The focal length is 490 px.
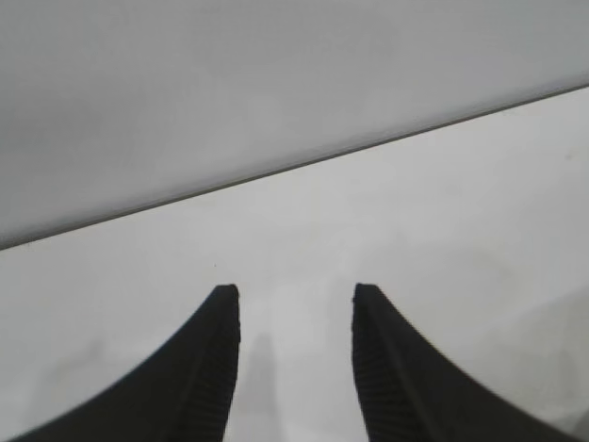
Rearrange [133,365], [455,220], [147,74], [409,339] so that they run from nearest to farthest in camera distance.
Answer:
[409,339]
[147,74]
[133,365]
[455,220]

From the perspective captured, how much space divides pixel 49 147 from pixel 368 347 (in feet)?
0.610

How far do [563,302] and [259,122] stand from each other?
0.679 ft

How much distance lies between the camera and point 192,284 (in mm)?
267

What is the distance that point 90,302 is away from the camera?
255 millimetres

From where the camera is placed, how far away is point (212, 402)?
0.293ft

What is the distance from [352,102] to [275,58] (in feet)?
0.231

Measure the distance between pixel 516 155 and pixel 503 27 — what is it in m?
0.096

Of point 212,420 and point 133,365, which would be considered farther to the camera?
point 133,365

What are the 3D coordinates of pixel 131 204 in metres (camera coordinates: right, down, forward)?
(-0.096, -0.010, 0.289)

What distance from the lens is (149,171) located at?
0.269 meters

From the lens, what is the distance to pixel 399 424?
79mm

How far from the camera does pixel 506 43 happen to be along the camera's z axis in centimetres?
29.2

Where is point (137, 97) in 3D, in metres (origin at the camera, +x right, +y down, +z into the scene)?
(-0.070, -0.055, 0.217)

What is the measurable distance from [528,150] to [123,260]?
0.276 metres

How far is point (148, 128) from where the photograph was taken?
23.8 cm

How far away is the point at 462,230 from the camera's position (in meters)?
0.305

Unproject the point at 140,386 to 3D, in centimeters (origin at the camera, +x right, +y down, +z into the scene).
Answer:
(-2.4, 2.6, 7.7)

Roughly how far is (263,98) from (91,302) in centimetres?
13.8

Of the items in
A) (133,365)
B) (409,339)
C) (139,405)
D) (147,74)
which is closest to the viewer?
(139,405)

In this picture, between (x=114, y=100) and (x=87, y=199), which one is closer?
(x=114, y=100)

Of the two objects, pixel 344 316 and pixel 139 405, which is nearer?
pixel 139 405

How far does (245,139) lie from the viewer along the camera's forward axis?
276 millimetres
